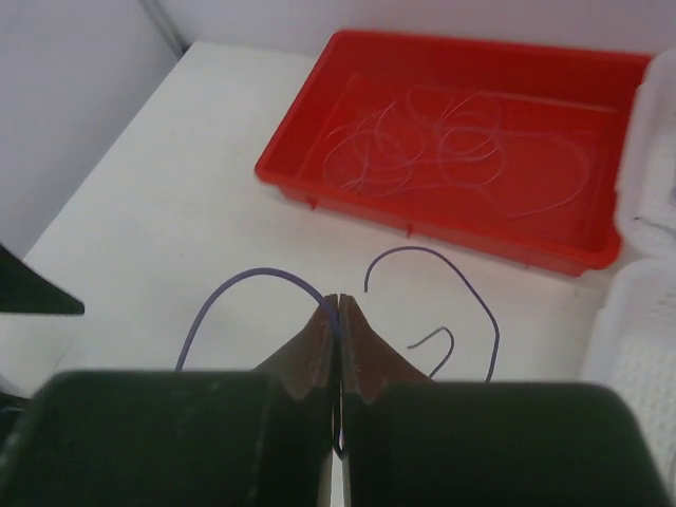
<question>Where along the depth axis is the surface at 344,202, counting from the camera?</question>
<answer>51.0 centimetres</answer>
<question>What is the depth value of the surface at 207,483?</question>
<answer>2.8 centimetres</answer>
<question>So how far away from us is the surface at 222,183 in this picture?</question>
<answer>67.0 centimetres</answer>
